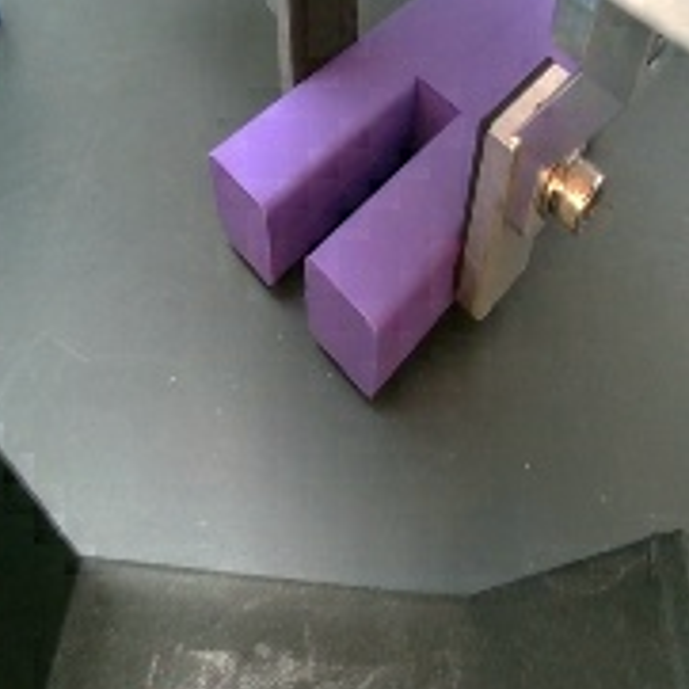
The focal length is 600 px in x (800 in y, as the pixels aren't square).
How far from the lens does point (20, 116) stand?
17.2 centimetres

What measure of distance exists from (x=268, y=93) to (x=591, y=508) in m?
0.12

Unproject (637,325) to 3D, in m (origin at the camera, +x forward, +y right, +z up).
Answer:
(0.144, 0.072, 0.004)

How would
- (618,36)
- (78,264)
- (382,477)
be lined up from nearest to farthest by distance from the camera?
(618,36) → (382,477) → (78,264)

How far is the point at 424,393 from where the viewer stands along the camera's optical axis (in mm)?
135

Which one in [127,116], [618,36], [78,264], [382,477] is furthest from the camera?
[127,116]

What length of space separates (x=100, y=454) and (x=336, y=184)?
2.91 inches

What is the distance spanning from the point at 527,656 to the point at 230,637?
0.164 ft

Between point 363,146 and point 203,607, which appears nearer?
point 203,607

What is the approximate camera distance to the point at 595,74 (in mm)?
102

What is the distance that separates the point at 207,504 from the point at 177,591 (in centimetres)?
1.7

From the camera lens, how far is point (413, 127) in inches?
6.57

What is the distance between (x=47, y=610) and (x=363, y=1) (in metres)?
0.17

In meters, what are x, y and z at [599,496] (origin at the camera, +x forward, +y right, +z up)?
(0.125, 0.054, -0.024)

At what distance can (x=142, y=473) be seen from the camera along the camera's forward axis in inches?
4.95

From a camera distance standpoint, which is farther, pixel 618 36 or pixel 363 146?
pixel 363 146

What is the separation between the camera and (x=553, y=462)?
12.8 cm

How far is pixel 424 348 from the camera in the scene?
0.14 meters

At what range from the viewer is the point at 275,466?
127mm

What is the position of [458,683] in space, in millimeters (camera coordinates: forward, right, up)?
(103, 20, -43)

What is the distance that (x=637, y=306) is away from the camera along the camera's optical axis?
0.481ft

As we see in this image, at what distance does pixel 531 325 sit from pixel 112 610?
0.10 m
